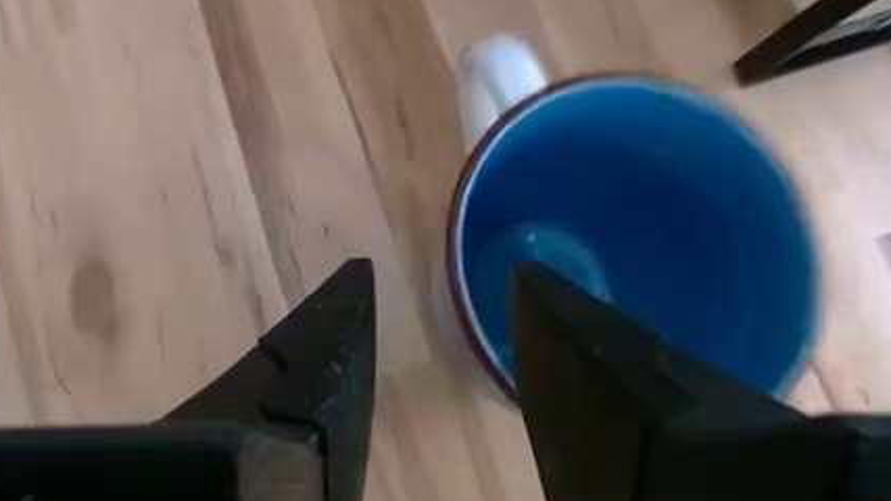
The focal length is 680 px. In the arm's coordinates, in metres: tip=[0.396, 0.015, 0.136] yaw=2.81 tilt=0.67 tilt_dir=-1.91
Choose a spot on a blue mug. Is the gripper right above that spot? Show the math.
Blue mug: pixel (633, 241)
Where the gripper would land: (412, 346)
Error right in the image ~ 0.072 m
Error up in the image ~ 0.031 m
Image right, in the arm's axes = (cos(yaw), sin(yaw)) = (cos(2.81), sin(2.81)) = (-0.946, 0.326)
Image up, in the arm's axes = (-sin(yaw), cos(yaw)) = (-0.326, -0.946)
Move = error right * image right + error up * image up = 0.072 * (-0.946, 0.326) + 0.031 * (-0.326, -0.946) = (-0.078, -0.006) m
Target = tip + move = (0.396, 0.015) + (-0.078, -0.006) = (0.318, 0.009) m
Length of the move = sqrt((-0.078)**2 + (-0.006)**2) = 0.078 m
Lined up (within 0.02 m)? 0.078 >= 0.02, so no
